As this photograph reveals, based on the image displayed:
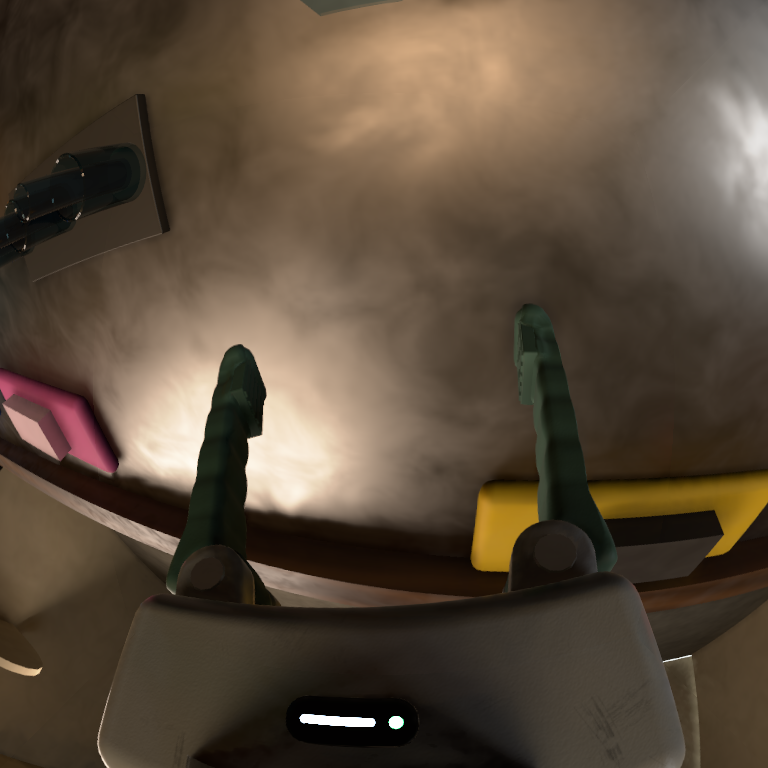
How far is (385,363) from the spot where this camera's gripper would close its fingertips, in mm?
31

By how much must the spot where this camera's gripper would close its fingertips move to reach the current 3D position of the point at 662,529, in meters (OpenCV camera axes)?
(0.195, 0.118, 0.018)

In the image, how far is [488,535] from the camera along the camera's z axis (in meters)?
0.245

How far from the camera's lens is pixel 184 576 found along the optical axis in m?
0.070

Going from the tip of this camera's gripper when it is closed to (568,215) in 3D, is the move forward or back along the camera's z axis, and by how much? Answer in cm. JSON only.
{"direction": "back", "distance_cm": 3.5}

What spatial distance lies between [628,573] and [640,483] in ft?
0.248

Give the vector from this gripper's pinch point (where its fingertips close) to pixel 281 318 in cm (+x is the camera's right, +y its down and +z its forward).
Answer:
(-5.8, -2.2, 2.8)

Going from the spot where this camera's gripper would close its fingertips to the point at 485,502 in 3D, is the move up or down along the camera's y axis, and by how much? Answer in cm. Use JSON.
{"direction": "down", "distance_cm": 9.4}

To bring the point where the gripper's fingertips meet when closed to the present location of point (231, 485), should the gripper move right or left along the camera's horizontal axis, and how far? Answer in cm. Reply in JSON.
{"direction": "left", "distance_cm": 4.9}

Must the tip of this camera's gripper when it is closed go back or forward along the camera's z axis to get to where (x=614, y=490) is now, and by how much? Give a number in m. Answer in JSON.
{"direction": "forward", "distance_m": 0.031}

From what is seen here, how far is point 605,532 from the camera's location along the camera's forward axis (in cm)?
6.7

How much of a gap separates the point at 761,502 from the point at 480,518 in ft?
0.819

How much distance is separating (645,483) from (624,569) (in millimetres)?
68

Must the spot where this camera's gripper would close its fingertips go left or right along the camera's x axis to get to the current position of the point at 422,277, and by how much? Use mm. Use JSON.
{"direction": "right", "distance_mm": 19}

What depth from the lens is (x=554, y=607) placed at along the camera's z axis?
4.6 cm

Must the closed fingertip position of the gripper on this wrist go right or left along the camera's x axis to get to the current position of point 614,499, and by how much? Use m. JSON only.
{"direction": "right", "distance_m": 0.154}

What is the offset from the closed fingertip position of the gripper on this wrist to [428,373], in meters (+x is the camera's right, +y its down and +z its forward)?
(0.025, 0.010, 0.029)

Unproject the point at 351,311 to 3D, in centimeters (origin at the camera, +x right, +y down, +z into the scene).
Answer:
(-1.7, -3.8, 19.3)

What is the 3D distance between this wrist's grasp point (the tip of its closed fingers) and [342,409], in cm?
7.0

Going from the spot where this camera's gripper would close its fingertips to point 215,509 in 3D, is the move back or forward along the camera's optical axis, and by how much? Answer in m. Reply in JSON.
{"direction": "back", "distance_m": 0.084}
